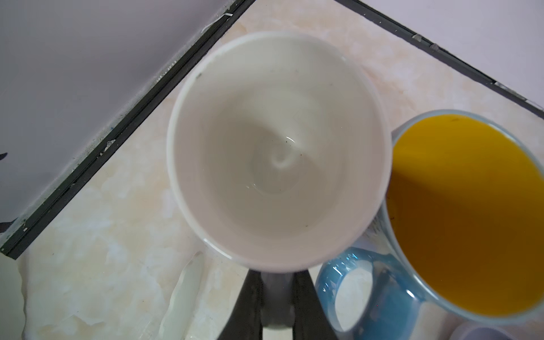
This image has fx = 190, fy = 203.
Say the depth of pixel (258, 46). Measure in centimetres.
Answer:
7.4 centimetres
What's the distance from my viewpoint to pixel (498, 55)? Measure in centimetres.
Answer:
24.9 centimetres
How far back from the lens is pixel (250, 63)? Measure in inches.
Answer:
3.1 inches
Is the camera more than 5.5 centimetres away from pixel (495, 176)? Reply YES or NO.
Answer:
YES
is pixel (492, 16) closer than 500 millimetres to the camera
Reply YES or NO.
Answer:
YES
